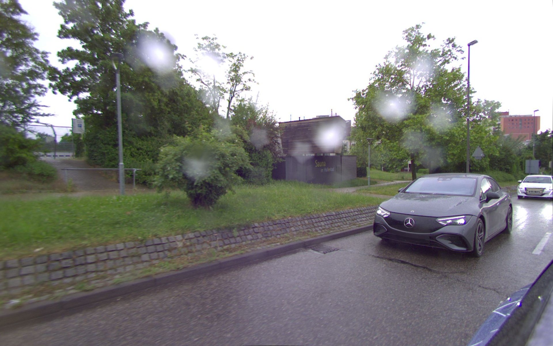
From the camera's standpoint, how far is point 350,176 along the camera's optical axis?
39151 millimetres

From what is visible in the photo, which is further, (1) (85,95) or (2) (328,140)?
(2) (328,140)

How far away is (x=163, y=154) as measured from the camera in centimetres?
610

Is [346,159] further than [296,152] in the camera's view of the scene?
Yes

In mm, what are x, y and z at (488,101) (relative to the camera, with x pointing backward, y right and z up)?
(-24027, 18158, 5530)

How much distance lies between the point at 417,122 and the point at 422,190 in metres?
21.9

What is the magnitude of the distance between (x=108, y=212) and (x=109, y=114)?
1306cm

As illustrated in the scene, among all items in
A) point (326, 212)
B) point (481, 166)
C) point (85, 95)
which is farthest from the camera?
point (481, 166)

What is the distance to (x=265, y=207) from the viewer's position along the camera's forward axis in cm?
703

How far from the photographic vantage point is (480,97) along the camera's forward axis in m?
25.1

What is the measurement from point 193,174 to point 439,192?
526cm

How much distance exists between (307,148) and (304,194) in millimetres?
22569

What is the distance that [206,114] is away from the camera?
20.2 metres

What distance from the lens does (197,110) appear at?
2077 cm

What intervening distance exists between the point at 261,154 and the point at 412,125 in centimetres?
1284

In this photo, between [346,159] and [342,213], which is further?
[346,159]

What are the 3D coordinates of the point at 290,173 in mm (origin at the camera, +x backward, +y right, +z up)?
(-27712, 1706, -326)

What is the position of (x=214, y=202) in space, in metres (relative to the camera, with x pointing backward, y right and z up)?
(-6.77, -1.39, -0.74)

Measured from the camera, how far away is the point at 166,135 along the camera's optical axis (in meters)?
15.5

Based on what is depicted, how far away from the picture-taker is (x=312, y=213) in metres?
7.08

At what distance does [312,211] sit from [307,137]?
2451cm

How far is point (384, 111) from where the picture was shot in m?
28.2

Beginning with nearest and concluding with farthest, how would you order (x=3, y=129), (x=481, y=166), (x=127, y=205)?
(x=127, y=205)
(x=3, y=129)
(x=481, y=166)
